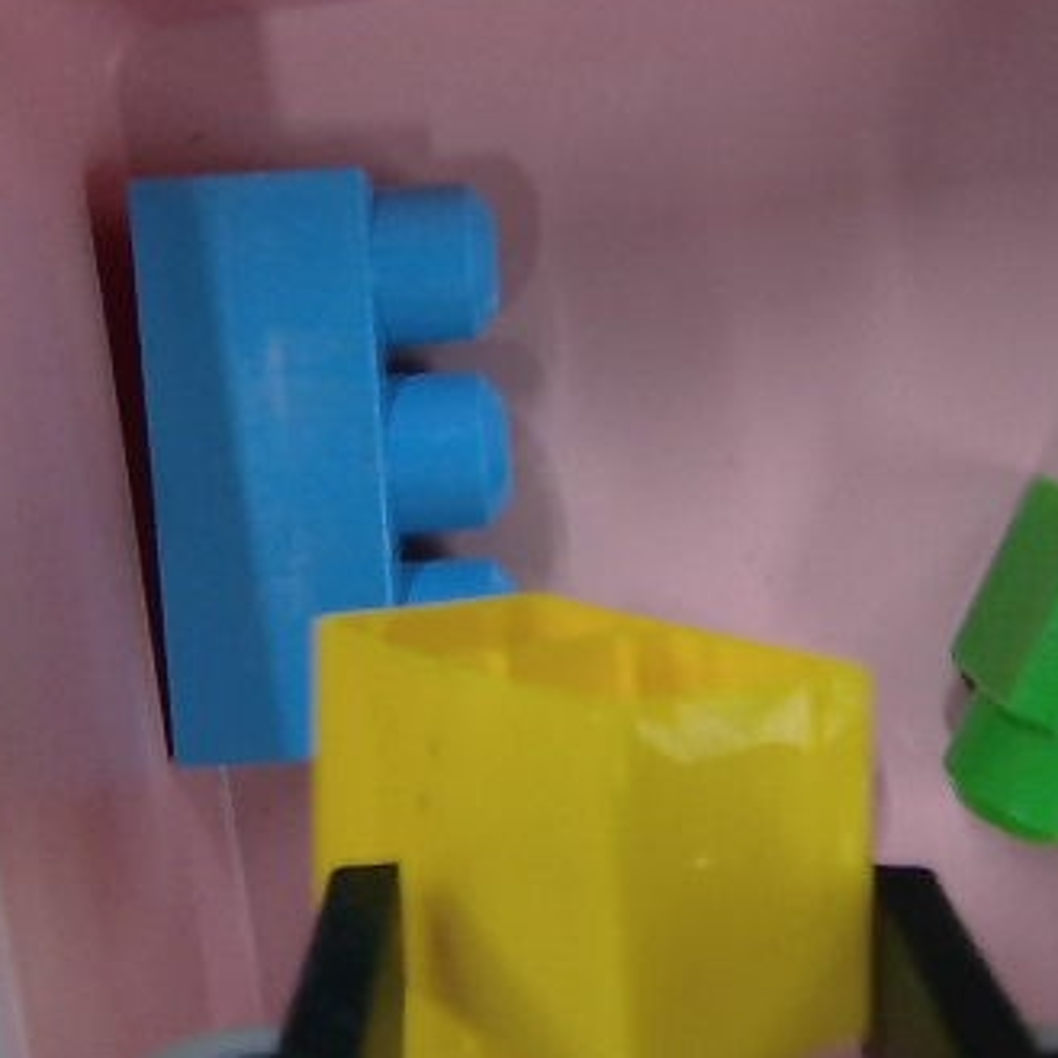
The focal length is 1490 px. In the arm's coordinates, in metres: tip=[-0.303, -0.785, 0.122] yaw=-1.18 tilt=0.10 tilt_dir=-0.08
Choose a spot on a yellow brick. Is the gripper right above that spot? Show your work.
Yellow brick: pixel (593, 860)
Where the gripper would land: (651, 936)
Gap right in the picture ≈ -0.008 m
Gap up in the picture ≈ 0.017 m
Picture right, in the arm's axes = (cos(yaw), sin(yaw)) = (cos(-1.18), sin(-1.18)) = (0.381, -0.925)
Picture up, in the arm's axes = (-sin(yaw), cos(yaw)) = (0.925, 0.381)
Move = gap right · picture right + gap up · picture up = -0.008 · (0.381, -0.925) + 0.017 · (0.925, 0.381) = (0.013, 0.014) m
New position = tip + move = (-0.303, -0.785) + (0.013, 0.014) = (-0.290, -0.771) m
Distance to move = √(0.013² + 0.014²) = 0.019 m
Lined up (within 0.02 m)? 0.019 < 0.02, so yes
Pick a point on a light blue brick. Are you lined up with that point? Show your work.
Light blue brick: pixel (274, 461)
Where the gripper would land: (651, 936)
Gap right in the picture ≈ -0.050 m
Gap up in the picture ≈ 0.047 m
Picture right, in the arm's axes = (cos(yaw), sin(yaw)) = (cos(-1.18), sin(-1.18)) = (0.381, -0.925)
Picture up, in the arm's axes = (-sin(yaw), cos(yaw)) = (0.925, 0.381)
Move = gap right · picture right + gap up · picture up = -0.050 · (0.381, -0.925) + 0.047 · (0.925, 0.381) = (0.024, 0.064) m
New position = tip + move = (-0.303, -0.785) + (0.024, 0.064) = (-0.279, -0.721) m
Distance to move = √(0.024² + 0.064²) = 0.068 m
Lined up (within 0.02 m)? 0.068 ≥ 0.02, so no
